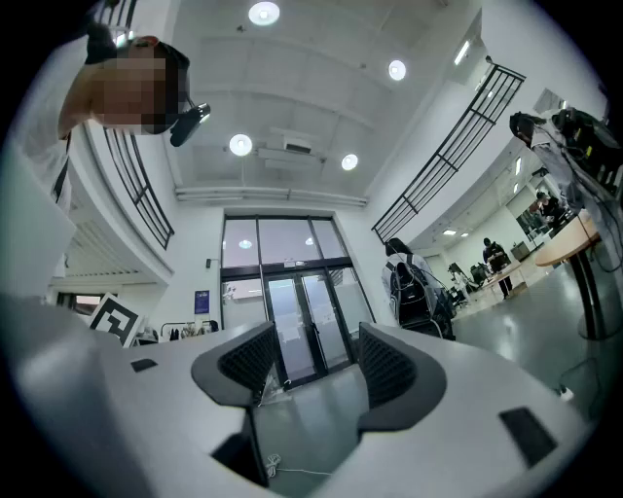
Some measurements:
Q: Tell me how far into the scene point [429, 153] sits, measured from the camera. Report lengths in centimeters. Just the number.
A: 299.7
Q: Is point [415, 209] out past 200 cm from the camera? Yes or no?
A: Yes.
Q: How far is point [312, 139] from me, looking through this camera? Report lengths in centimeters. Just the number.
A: 352.2
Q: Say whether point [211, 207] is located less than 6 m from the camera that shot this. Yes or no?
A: Yes.
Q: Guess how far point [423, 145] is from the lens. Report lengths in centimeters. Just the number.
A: 310.0
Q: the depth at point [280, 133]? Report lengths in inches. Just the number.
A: 123.1
